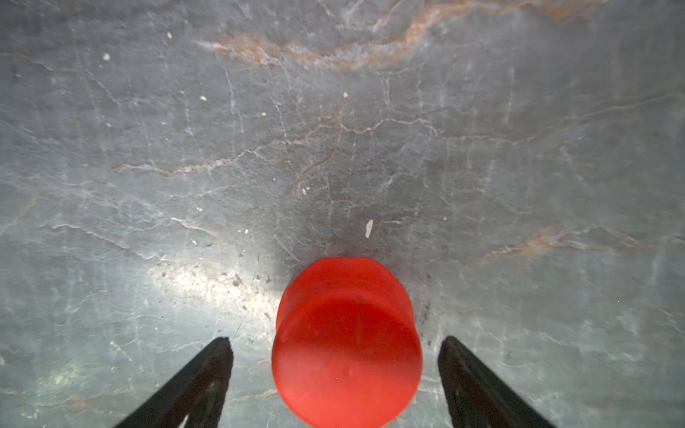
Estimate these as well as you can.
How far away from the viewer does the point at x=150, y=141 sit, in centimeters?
11.5
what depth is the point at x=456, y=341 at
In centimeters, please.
9.1
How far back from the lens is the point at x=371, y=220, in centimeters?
12.0
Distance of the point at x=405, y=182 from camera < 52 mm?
no
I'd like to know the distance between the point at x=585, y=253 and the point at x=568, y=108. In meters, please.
0.068
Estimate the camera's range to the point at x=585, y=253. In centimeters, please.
12.1
